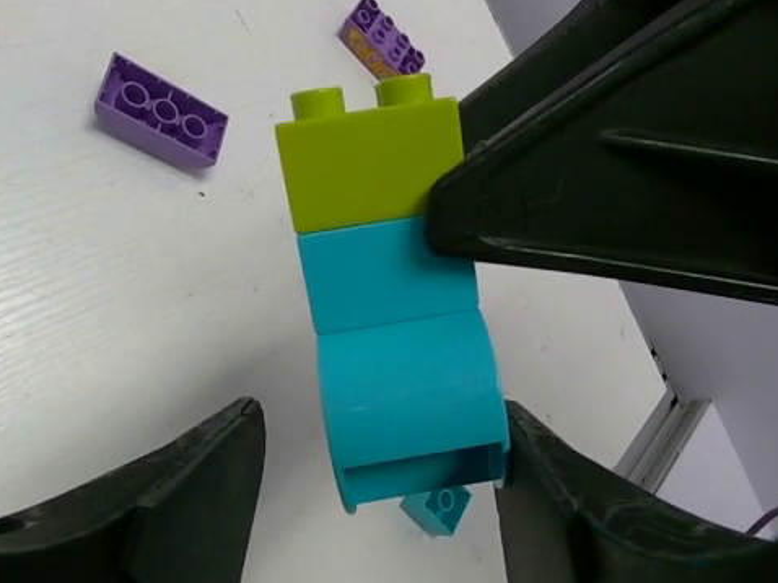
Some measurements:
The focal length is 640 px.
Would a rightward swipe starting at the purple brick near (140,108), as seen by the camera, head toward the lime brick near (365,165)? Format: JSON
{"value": "yes"}

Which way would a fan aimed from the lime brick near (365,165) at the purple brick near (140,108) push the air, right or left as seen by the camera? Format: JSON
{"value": "left"}

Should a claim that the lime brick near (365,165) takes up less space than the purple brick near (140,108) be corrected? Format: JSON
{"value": "no"}

